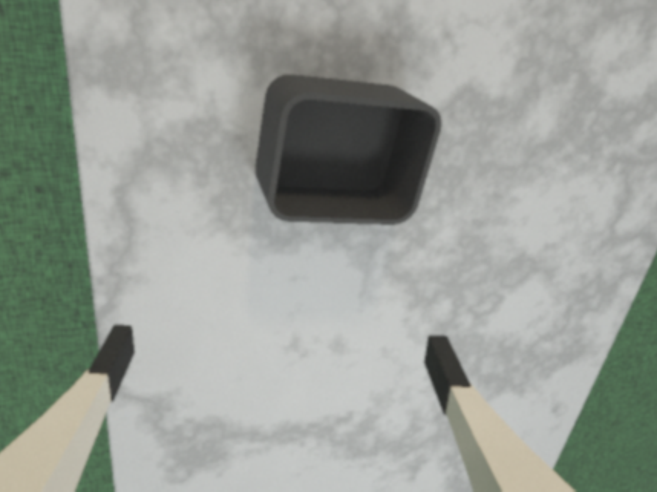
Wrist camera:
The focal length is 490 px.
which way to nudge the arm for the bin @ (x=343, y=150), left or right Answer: right
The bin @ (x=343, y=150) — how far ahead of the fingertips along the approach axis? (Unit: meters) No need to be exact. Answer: 0.23 meters
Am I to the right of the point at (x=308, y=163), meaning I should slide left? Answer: no
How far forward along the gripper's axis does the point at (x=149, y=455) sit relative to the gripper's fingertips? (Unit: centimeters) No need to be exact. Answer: 22 centimeters
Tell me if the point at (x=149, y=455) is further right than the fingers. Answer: no
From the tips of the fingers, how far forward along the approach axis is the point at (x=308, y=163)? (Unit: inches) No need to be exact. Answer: 9 inches
